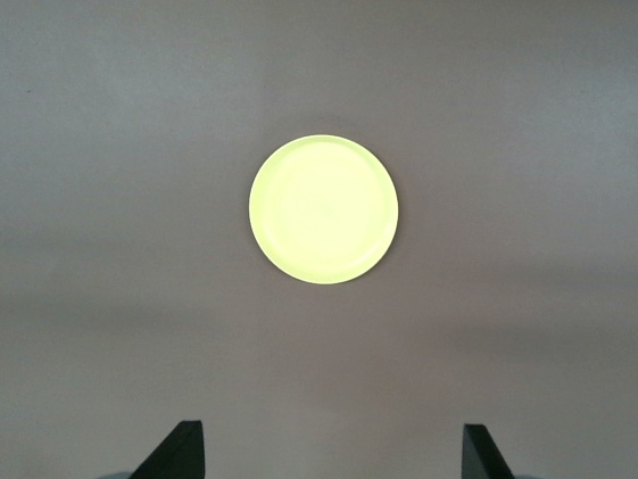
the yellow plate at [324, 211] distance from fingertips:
422 mm
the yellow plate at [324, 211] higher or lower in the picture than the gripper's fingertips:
higher
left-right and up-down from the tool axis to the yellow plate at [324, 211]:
left: 39 mm, then up: 94 mm
